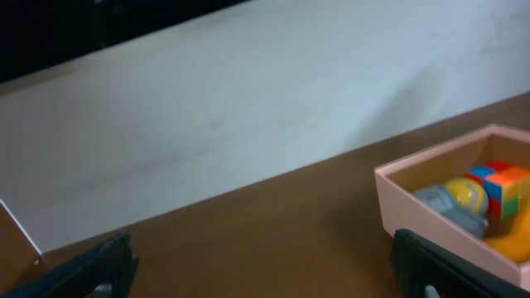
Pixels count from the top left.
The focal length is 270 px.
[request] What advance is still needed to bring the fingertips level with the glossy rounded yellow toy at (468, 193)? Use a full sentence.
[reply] The axial distance from the jaws to the glossy rounded yellow toy at (468, 193) is 21.0 centimetres.
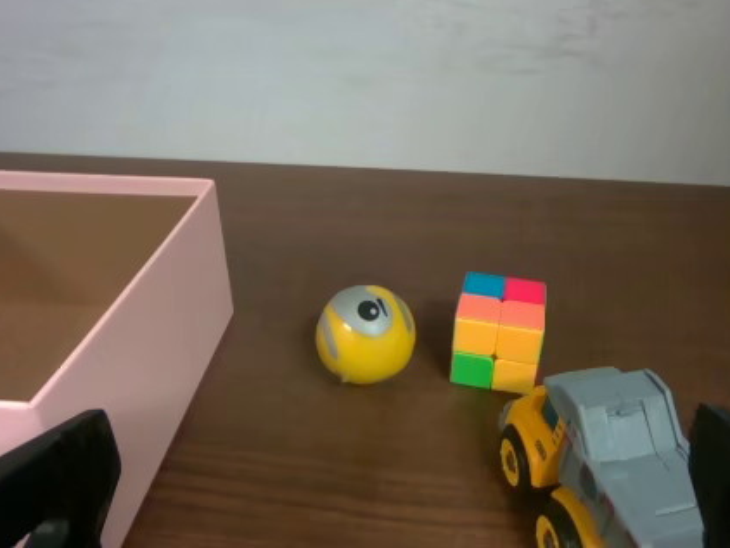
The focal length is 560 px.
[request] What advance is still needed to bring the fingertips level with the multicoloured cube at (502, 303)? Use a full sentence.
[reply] The axial distance from the jaws to the multicoloured cube at (502, 303) is 21.0 centimetres.
